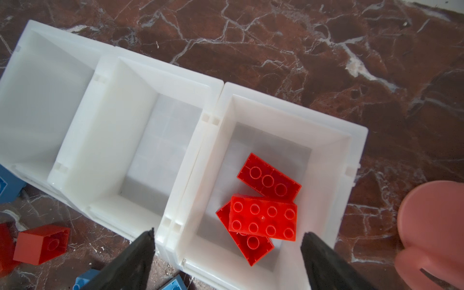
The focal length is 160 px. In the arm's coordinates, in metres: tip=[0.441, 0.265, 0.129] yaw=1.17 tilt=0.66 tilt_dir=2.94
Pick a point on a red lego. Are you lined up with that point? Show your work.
Red lego: pixel (42, 242)
Spot straight below the gripper: (234, 214)
Error right in the image ≈ -0.242 m
Error up in the image ≈ -0.041 m
Image right, in the arm's axes = (cos(yaw), sin(yaw)) = (cos(1.17), sin(1.17)) = (0.390, 0.921)
Image up, in the arm's axes = (-sin(yaw), cos(yaw)) = (-0.921, 0.390)
Move = error right × image right + error up × image up = -0.242 × (0.390, 0.921) + (-0.041) × (-0.921, 0.390) = (-0.057, -0.239) m
New position = tip + move = (0.441, 0.265) + (-0.057, -0.239) = (0.384, 0.026) m
Length of the move = √((-0.057)² + (-0.239)²) = 0.246 m
Lined up (within 0.02 m)? 0.246 ≥ 0.02, so no
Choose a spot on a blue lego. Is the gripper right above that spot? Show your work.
Blue lego: pixel (83, 277)
Spot straight below the gripper: (234, 214)
Error right in the image ≈ -0.196 m
Error up in the image ≈ -0.082 m
Image right, in the arm's axes = (cos(yaw), sin(yaw)) = (cos(1.17), sin(1.17)) = (0.390, 0.921)
Image up, in the arm's axes = (-sin(yaw), cos(yaw)) = (-0.921, 0.390)
Move = error right × image right + error up × image up = -0.196 × (0.390, 0.921) + (-0.082) × (-0.921, 0.390) = (-0.001, -0.212) m
New position = tip + move = (0.441, 0.265) + (-0.001, -0.212) = (0.440, 0.053) m
Length of the move = √((-0.001)² + (-0.212)²) = 0.212 m
Lined up (within 0.02 m)? 0.212 ≥ 0.02, so no
